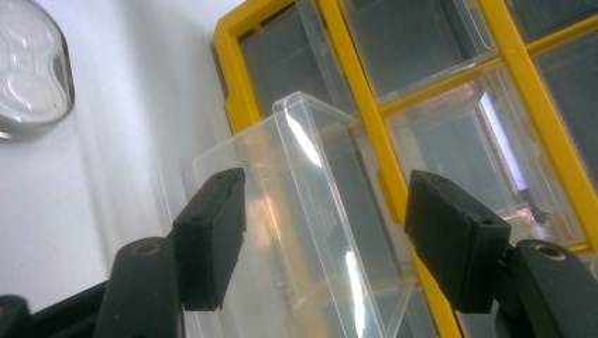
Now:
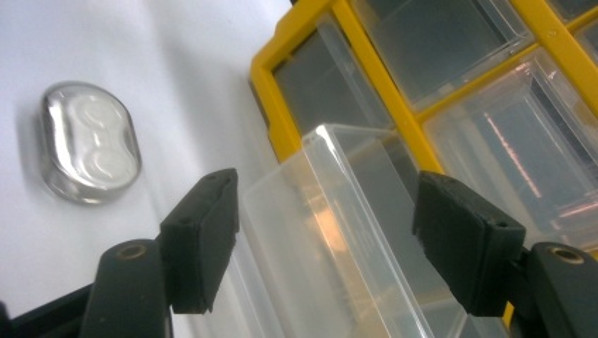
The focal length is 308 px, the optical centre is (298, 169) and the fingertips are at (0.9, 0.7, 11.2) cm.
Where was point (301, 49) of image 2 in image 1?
[272, 22]
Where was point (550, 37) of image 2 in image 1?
[512, 54]
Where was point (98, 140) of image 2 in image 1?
[16, 59]
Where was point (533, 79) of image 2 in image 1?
[492, 91]
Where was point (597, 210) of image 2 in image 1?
[518, 220]
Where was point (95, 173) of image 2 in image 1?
[7, 100]
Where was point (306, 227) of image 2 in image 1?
[256, 206]
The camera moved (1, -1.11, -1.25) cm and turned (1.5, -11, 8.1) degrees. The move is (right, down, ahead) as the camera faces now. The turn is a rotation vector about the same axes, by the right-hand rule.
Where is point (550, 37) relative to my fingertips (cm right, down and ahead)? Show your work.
Same point in image 1: (512, 54)
Lens distortion: small
Corrected for the turn = (512, 54) rotated by (-1.5, 11, -8.1) degrees = (588, 7)
Disparity in x = 588 - 550 = 38 px
Pixels from centre = 588 - 298 = 290 px
Depth = (focal length * move right - pixels from centre * move ahead) / disparity = (308 * 1 - 290 * (-1.25)) / 38 = (308 - (-362.5)) / 38 = 670.5 / 38 = 17.6 cm
Right of the camera ~ 14.6 cm
Down from the camera ~ -7.6 cm
From the fingertips = (right, down, depth) - fingertips = (14.6, -7.6, 17.6) - (0.9, 0.7, 11.2) = (13.7, -8.3, 6.4) cm
Between the fingers? no
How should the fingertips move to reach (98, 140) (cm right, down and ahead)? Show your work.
Same point in image 1: (16, 59)
Lens distortion: small
Corrected for the turn = (16, 59) rotated by (-1.5, 11, -8.1) degrees = (101, 113)
Disparity in y = 113 - 140 = -27 px
Pixels from centre = 113 - 169 = -56 px
Depth = (focal length * move down - pixels from centre * move ahead) / disparity = (308 * (-1.11) - (-56) * (-1.25)) / (-27) = (-341.88 - 70) / (-27) = -411.88 / (-27) = 15.3 cm
Right of the camera ~ -10.1 cm
Down from the camera ~ -1.5 cm
From the fingertips = (right, down, depth) - fingertips = (-10.1, -1.5, 15.3) - (0.9, 0.7, 11.2) = (-11.0, -2.2, 4.1) cm
Between the fingers? no
